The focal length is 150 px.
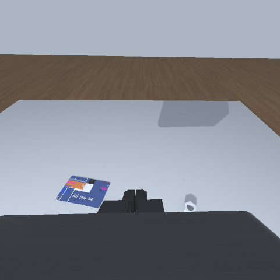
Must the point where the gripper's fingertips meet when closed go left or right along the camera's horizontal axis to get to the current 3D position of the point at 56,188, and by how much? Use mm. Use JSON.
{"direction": "left", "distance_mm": 159}

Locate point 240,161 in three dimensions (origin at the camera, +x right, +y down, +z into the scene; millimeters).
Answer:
(240, 51, 342)

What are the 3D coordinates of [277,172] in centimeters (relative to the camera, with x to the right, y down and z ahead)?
(30.7, 7.2, 31.4)

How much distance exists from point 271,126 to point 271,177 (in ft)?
5.525

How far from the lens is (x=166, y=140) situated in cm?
40.5

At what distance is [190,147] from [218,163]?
0.253ft

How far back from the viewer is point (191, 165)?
337 millimetres

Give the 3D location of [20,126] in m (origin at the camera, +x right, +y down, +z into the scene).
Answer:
(-0.353, -0.039, 0.468)

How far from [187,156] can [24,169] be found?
0.367m

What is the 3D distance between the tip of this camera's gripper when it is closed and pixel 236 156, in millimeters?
323

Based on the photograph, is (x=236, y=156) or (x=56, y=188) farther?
(x=236, y=156)

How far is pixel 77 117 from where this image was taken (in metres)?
0.507

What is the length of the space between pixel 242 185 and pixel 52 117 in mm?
564

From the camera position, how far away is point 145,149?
38.2 centimetres

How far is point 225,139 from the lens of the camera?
405 millimetres

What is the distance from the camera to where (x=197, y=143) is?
393 millimetres

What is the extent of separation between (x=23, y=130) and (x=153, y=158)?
385 millimetres

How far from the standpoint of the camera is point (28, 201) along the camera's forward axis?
0.285 m

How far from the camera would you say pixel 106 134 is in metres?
0.430

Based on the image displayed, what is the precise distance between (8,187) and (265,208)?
48.6 centimetres

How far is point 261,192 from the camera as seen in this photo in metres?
0.280
